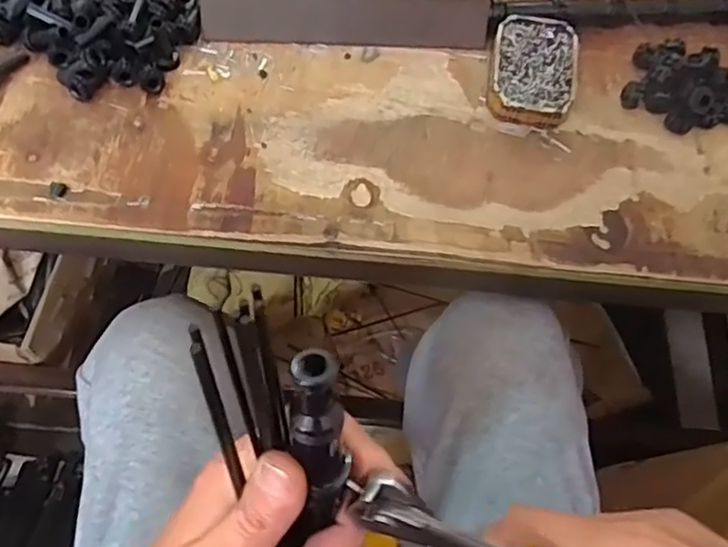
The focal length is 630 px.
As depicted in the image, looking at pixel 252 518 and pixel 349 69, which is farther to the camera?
pixel 349 69

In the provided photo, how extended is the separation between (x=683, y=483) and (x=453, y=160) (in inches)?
18.05

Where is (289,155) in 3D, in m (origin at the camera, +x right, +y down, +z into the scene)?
(-0.053, -0.083, 0.443)

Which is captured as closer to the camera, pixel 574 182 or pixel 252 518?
pixel 252 518

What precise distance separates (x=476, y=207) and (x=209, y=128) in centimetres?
19.8

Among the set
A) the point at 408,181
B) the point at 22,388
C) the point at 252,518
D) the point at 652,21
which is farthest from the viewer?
the point at 22,388

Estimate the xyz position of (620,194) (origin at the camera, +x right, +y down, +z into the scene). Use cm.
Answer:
(17.8, -5.5, 44.2)

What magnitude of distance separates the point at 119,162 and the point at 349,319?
0.745 meters

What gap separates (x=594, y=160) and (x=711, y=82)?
0.341 feet

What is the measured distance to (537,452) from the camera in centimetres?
43.0

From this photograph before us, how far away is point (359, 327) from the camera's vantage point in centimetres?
114.0

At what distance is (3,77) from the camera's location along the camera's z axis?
449 mm

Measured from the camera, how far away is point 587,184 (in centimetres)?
44.6

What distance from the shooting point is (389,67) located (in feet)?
1.569

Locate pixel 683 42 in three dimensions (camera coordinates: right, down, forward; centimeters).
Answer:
(24.1, -17.4, 48.0)

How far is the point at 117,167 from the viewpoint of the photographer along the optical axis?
0.428m

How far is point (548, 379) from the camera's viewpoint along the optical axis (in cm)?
44.4

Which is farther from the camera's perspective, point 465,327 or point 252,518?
point 465,327

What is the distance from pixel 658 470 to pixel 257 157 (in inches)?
23.40

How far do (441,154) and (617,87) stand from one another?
149 millimetres

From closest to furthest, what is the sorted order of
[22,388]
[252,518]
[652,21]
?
[252,518], [652,21], [22,388]

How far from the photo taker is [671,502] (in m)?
0.652

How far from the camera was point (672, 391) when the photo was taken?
3.591 ft
